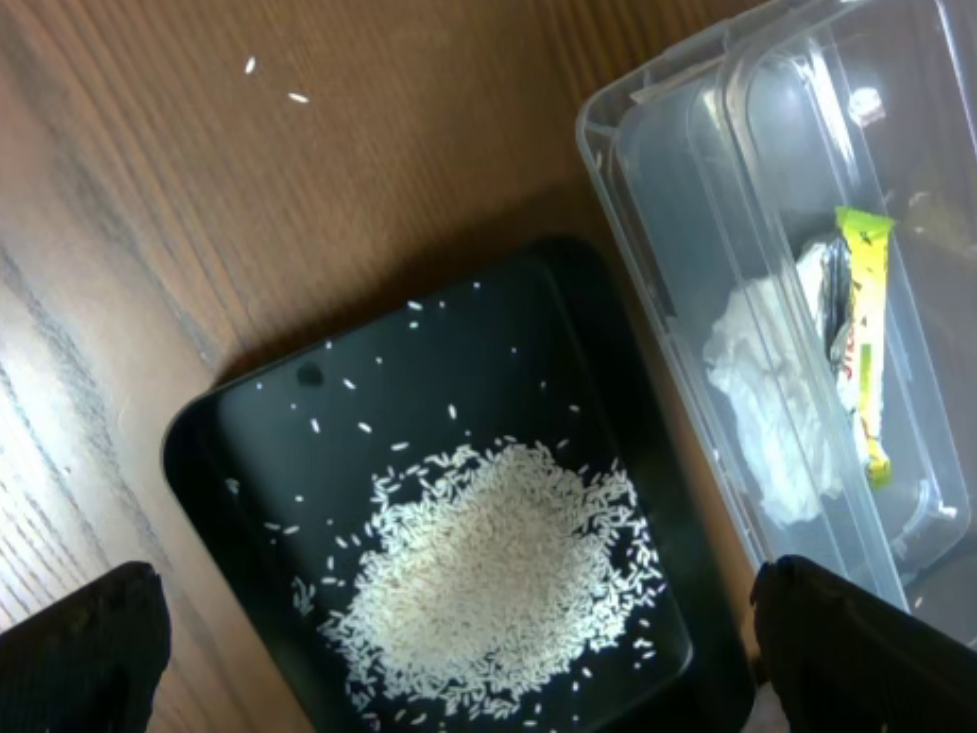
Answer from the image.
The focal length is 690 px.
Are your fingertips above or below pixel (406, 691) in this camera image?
above

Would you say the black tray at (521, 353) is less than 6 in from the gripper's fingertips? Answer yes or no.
no

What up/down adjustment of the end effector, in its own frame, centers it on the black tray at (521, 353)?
down: 2.7 in

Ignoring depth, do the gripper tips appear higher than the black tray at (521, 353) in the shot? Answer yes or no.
no

